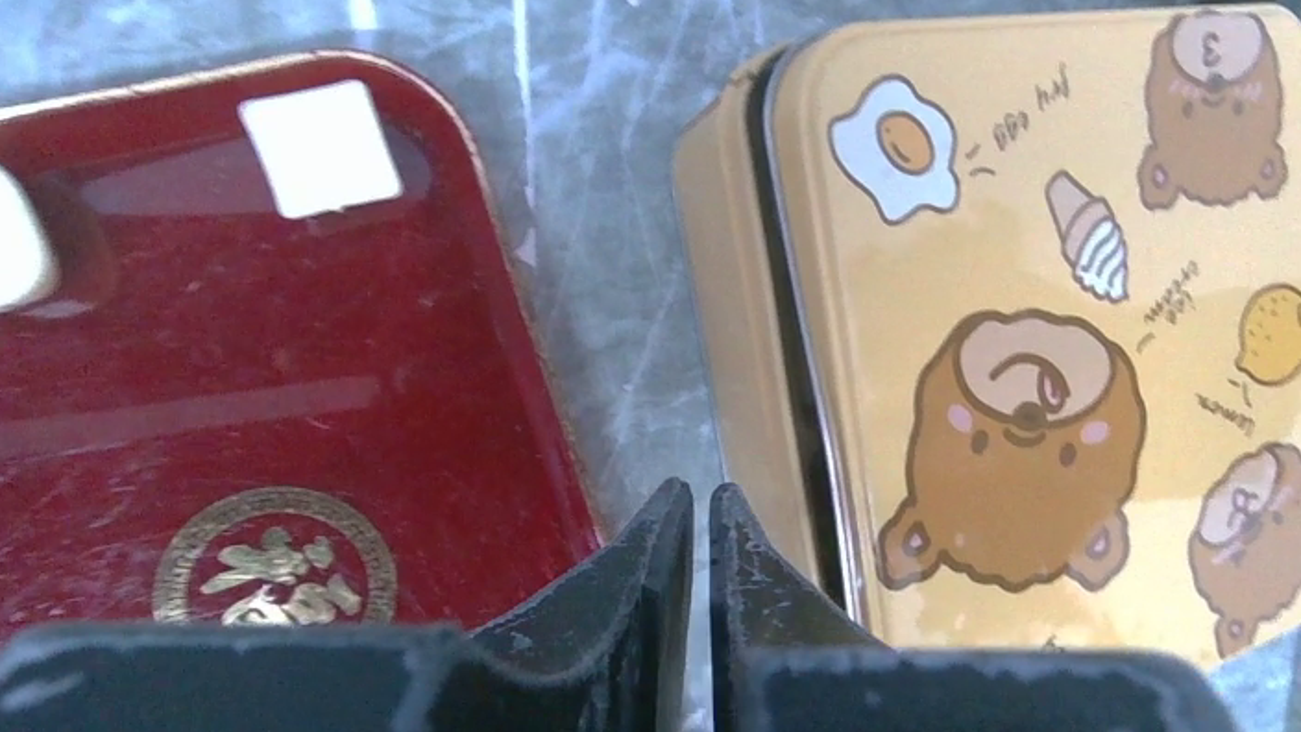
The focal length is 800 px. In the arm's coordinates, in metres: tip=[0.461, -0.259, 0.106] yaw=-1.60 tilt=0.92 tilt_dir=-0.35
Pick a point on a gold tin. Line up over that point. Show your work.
Gold tin: pixel (1004, 200)
Where the gripper would land: (598, 451)
Offset right in the image ≈ 0.077 m
Offset up in the image ≈ 0.063 m
Image right, in the arm's axes = (cos(yaw), sin(yaw)) = (cos(-1.60), sin(-1.60)) = (-0.029, -1.000)
Image up, in the arm's axes = (-sin(yaw), cos(yaw)) = (1.000, -0.029)
Move = offset right · image right + offset up · image up = 0.077 · (-0.029, -1.000) + 0.063 · (1.000, -0.029) = (0.061, -0.079) m
New position = tip + move = (0.461, -0.259) + (0.061, -0.079) = (0.522, -0.338) m
Length of the move = √(0.061² + (-0.079)²) = 0.100 m
Already lined up (within 0.02 m)? 0.100 ≥ 0.02, so no
